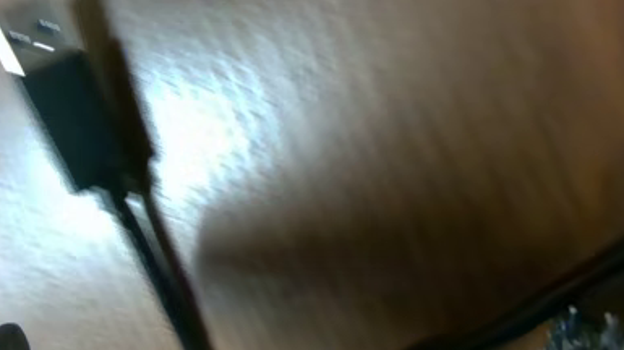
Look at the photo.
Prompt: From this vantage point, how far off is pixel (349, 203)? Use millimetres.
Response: 104 mm

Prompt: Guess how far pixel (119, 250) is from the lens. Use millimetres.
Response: 124 mm

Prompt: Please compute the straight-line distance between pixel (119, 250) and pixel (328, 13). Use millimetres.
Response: 74 mm

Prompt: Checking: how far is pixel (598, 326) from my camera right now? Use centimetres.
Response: 9 cm

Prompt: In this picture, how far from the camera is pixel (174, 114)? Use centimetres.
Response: 11 cm

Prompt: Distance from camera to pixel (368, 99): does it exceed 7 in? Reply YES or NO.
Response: NO

